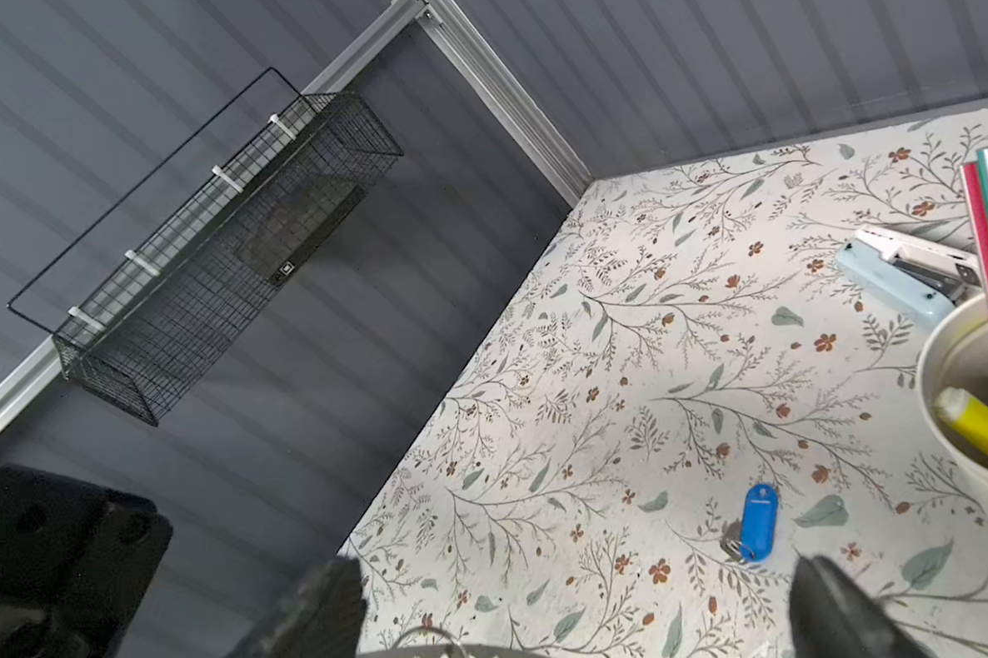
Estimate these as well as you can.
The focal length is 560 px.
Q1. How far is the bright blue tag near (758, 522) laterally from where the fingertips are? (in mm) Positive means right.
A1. +122

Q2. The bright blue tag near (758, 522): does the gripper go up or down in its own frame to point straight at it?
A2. down

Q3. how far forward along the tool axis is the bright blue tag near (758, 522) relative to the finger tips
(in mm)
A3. 195

